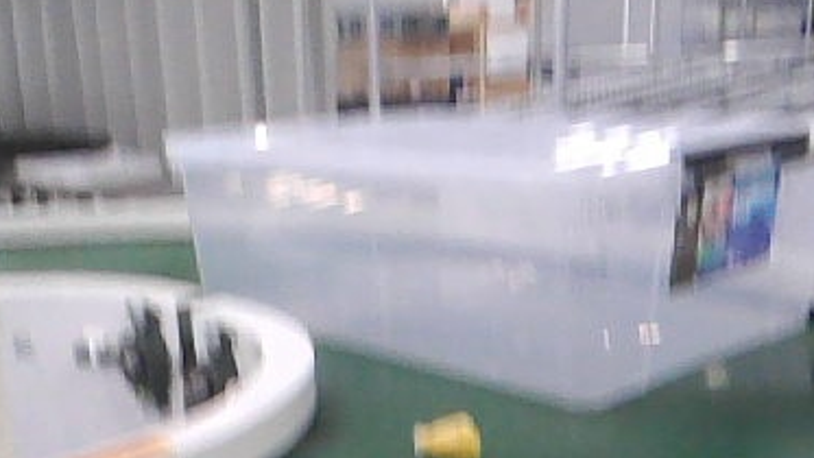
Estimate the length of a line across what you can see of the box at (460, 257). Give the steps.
Actual size ≈ 59.7 cm
Opposite edges: (200, 255), (813, 262)
Size in pixels = sqrt((813 - 200)^2 + (262 - 255)^2) = 613 px
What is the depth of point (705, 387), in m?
0.819
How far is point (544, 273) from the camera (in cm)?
79.4
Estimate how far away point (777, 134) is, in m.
0.845
